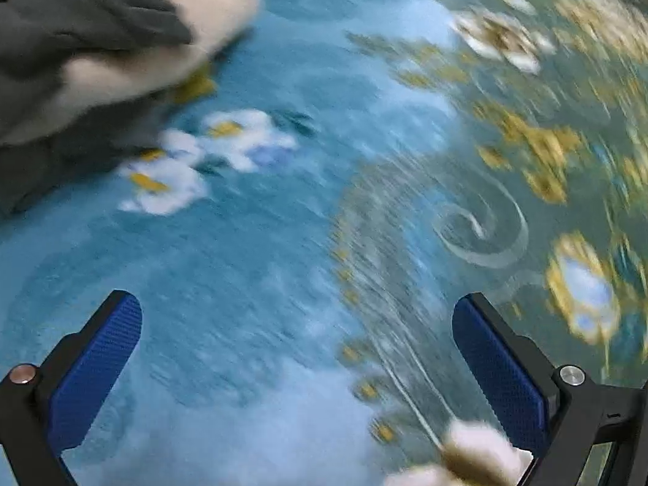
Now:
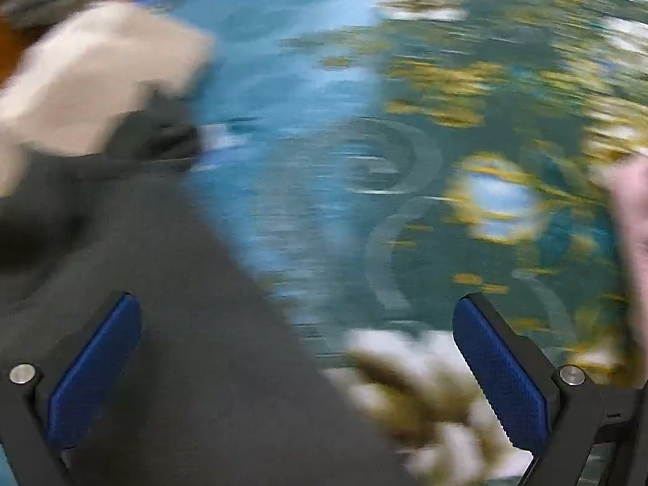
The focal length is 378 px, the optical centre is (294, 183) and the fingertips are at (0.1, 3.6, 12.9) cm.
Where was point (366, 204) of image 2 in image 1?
[466, 270]
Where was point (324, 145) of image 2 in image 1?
[411, 181]
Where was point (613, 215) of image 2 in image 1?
out of view
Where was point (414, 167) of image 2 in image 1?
[509, 235]
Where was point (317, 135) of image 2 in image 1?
[402, 166]
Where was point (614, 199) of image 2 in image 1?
out of view
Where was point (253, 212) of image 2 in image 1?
[329, 248]
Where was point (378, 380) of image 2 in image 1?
[467, 477]
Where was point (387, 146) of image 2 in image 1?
[479, 202]
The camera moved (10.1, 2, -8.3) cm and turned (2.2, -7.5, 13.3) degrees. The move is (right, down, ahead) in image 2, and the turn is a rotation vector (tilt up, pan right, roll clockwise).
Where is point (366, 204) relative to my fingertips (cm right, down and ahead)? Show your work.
Same point in image 1: (466, 270)
Lens distortion: too large to triangulate
Depth by eye ≈ 29.9 cm
Right of the camera = (x − centre x) × depth / focal length = (366 − 294) × 29.9 / 378 = 5.7 cm
Down from the camera = (y − centre y) × depth / focal length = (204 − 183) × 29.9 / 378 = 1.7 cm
Offset = (right, down, depth) − fingertips = (5.7, 1.7, 29.9) − (0.1, 3.6, 12.9) = (5.6, -1.9, 17.0) cm
If I closed now, would that point be between the fingertips? no
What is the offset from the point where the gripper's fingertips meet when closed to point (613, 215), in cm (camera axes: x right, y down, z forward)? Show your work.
Same point in image 1: out of view, so can't triangulate
Depth by eye ≈ 20.7 cm
Right of the camera ≈ 24.0 cm
Down from the camera ≈ 2.4 cm
Offset = (right, down, depth) − fingertips = (24.0, 2.4, 20.7) − (0.1, 3.6, 12.9) = (23.9, -1.2, 7.8) cm
If I closed now, would that point be between the fingertips? no
